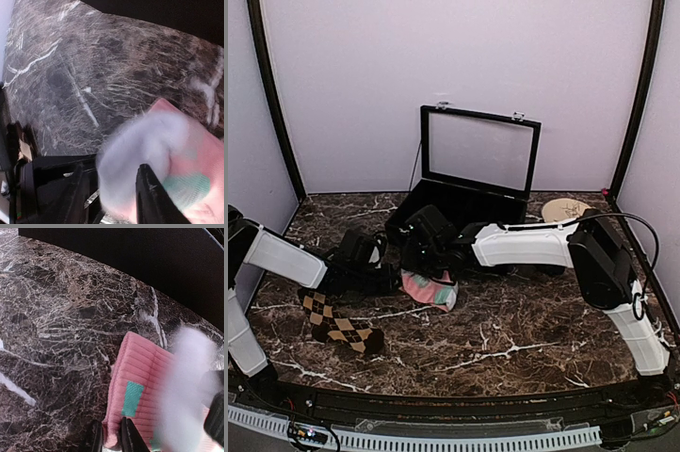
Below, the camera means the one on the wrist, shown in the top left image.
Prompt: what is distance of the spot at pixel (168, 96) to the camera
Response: Looks like 129 mm.

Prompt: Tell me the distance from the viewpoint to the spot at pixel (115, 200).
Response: It's 107 mm away.

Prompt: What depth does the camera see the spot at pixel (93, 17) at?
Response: I'd say 173 mm.

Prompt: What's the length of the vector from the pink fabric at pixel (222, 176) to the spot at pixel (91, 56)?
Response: approx 169 mm

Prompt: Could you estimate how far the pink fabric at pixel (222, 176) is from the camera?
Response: Roughly 99 mm.

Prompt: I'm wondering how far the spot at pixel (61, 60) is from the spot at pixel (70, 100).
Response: I get 58 mm.

